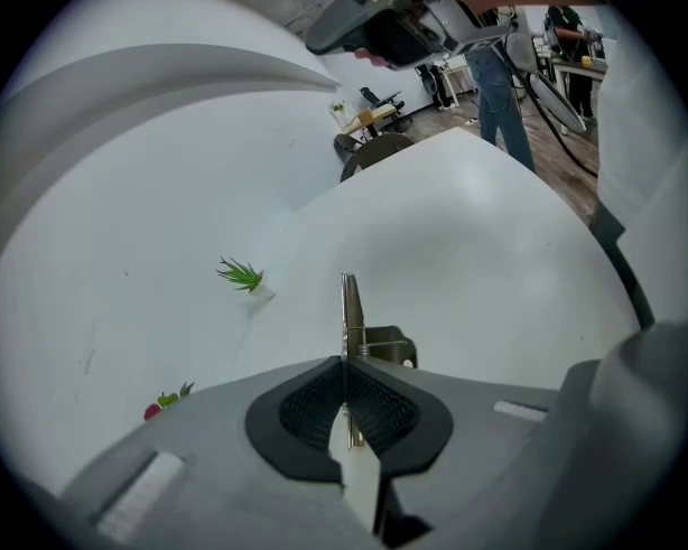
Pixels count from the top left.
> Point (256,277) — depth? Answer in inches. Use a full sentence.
Point (256,277) sits 13.5 in from the camera.
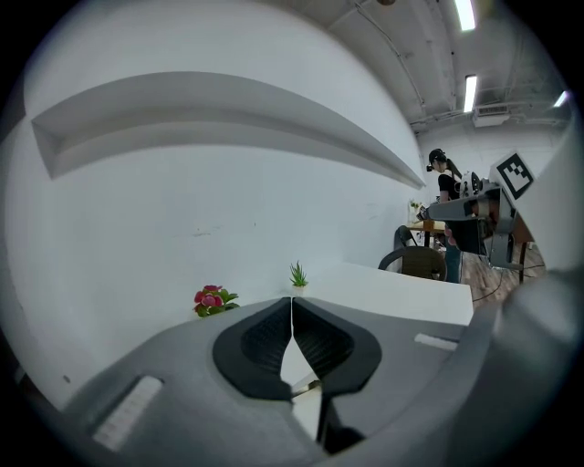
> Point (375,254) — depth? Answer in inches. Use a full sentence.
Point (375,254) sits 40.3 in from the camera.
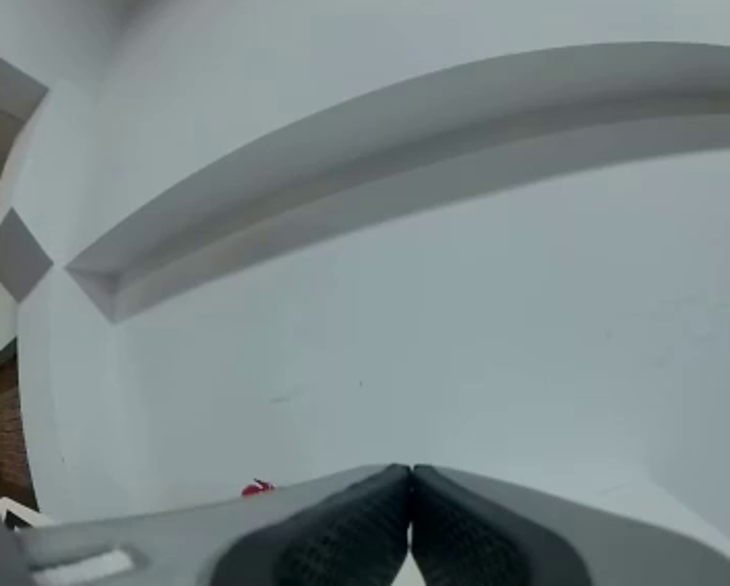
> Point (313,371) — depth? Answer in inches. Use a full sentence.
Point (313,371) sits 23.1 in from the camera.
